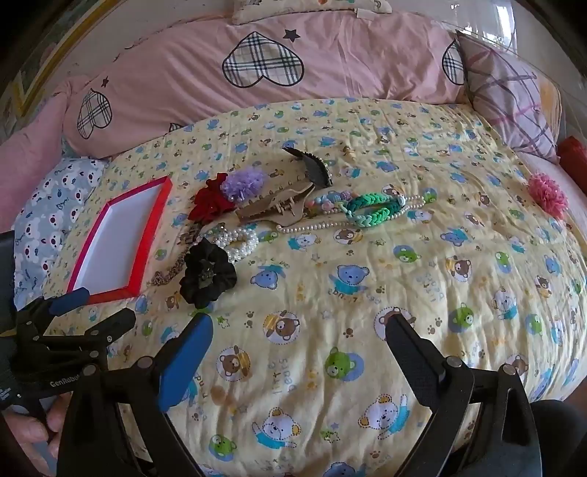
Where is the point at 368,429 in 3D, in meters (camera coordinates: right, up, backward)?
(0.047, -0.120, -0.110)

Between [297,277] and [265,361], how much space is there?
8.3 cm

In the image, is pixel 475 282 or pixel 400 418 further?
pixel 475 282

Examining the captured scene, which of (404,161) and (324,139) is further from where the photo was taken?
(324,139)

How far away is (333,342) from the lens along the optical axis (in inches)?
6.30

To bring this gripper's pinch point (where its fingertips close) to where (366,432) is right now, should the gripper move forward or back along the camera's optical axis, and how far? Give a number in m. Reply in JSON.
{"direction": "back", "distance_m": 0.021}

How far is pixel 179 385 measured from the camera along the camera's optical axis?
67 mm

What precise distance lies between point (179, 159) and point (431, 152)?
56.2 centimetres

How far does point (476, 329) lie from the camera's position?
5.18 inches

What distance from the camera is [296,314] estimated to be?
0.603ft

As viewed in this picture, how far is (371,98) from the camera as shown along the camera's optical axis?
1.560ft

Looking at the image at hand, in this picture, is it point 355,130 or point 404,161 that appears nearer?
point 404,161

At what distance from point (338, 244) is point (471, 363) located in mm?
172

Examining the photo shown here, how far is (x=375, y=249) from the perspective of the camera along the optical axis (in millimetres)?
216

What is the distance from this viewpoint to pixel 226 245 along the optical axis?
27.2cm

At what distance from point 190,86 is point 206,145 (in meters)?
0.200

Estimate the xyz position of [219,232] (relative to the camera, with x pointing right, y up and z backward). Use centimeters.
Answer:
(-10.7, 2.4, -29.6)

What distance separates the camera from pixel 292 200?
274 mm

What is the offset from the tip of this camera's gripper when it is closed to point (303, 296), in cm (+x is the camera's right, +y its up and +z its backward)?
(0.4, -0.4, -6.5)

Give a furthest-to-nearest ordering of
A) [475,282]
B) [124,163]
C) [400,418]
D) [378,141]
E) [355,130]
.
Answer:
[124,163]
[355,130]
[378,141]
[475,282]
[400,418]

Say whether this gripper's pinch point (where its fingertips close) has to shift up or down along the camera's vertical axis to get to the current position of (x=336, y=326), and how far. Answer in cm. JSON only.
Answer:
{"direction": "down", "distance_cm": 2.4}

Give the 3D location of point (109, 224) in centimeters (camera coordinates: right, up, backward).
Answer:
(-44.7, 6.0, -39.5)

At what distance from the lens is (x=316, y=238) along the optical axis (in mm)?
247

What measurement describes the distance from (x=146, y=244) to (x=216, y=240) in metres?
0.154

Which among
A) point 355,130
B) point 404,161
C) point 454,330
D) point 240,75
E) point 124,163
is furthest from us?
point 124,163

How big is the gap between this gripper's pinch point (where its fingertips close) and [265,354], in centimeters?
6.5

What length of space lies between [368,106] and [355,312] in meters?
0.508
